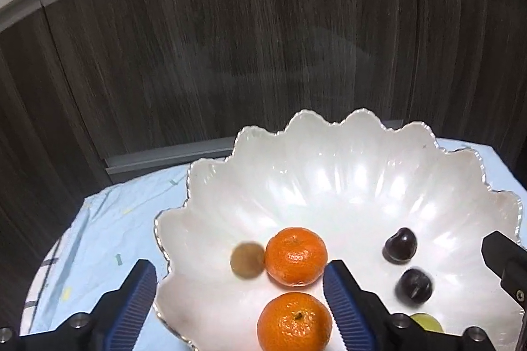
**Question:** The small brown fruit at (247,260): how wide? In centimetres, please.
**Answer:** 3 centimetres

**Question:** Which has the lower depth value, the white scalloped bowl at (359,180) or the small brown fruit at (247,260)?
(A) the small brown fruit
(B) the white scalloped bowl
**Answer:** A

**Question:** Using depth, how far is the cloth-covered round table at (103,237) from the small brown fruit at (247,260)?
(A) 35 centimetres
(B) 16 centimetres
**Answer:** B

